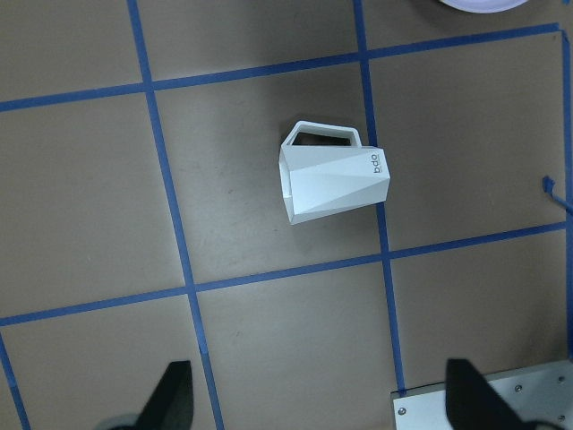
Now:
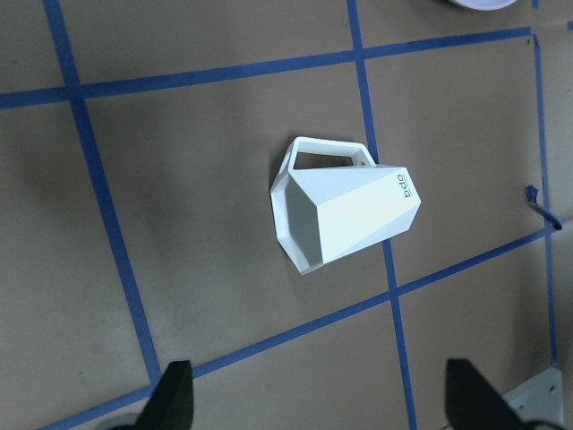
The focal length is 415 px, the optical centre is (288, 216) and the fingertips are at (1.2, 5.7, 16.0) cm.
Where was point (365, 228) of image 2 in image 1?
[331, 194]
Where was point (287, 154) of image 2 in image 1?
[290, 133]
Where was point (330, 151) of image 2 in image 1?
[327, 133]
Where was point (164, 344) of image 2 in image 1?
[196, 260]
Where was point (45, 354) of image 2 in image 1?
[121, 252]
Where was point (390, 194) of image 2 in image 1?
[360, 169]
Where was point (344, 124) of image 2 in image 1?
[347, 112]
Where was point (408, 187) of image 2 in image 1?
[380, 165]
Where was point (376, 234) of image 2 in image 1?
[345, 200]
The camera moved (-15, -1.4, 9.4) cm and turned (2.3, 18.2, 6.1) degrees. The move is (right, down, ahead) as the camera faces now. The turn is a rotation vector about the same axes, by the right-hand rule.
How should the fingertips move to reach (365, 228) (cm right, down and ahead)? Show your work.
Same point in image 1: (331, 194)
Lens distortion: small
Corrected for the turn = (331, 194) rotated by (-2.3, -18.2, -6.1) degrees = (196, 213)
Disparity in x = 196 - 365 = -169 px
Pixels from centre = 196 - 288 = -92 px
Depth = (focal length * move right - pixels from centre * move ahead) / disparity = (415 * (-15) - (-92) * 9.4) / (-169) = (-6225 - (-864.8)) / (-169) = -5360.2 / (-169) = 31.7 cm
Right of the camera = (x - centre x) * depth / focal length = (365 - 288) * 31.7 / 415 = 5.9 cm
Down from the camera = (y - centre y) * depth / focal length = (228 - 216) * 31.7 / 415 = 0.9 cm
Offset = (right, down, depth) - fingertips = (5.9, 0.9, 31.7) - (1.2, 5.7, 16.0) = (4.7, -4.8, 15.7) cm
Between the fingers? no
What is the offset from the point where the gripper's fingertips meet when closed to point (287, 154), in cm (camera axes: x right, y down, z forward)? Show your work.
Same point in image 1: (290, 133)
Lens distortion: small
Corrected for the turn = (290, 133) rotated by (-2.3, -18.2, -6.1) degrees = (146, 154)
Disparity in x = 146 - 287 = -141 px
Pixels from centre = 146 - 288 = -142 px
Depth = (focal length * move right - pixels from centre * move ahead) / disparity = (415 * (-15) - (-142) * 9.4) / (-141) = (-6225 - (-1334.8)) / (-141) = -4890.2 / (-141) = 34.7 cm
Right of the camera = (x - centre x) * depth / focal length = (287 - 288) * 34.7 / 415 = -0.1 cm
Down from the camera = (y - centre y) * depth / focal length = (154 - 216) * 34.7 / 415 = -5.2 cm
Offset = (right, down, depth) - fingertips = (-0.1, -5.2, 34.7) - (1.2, 5.7, 16.0) = (-1.3, -10.9, 18.7) cm
Between the fingers? no
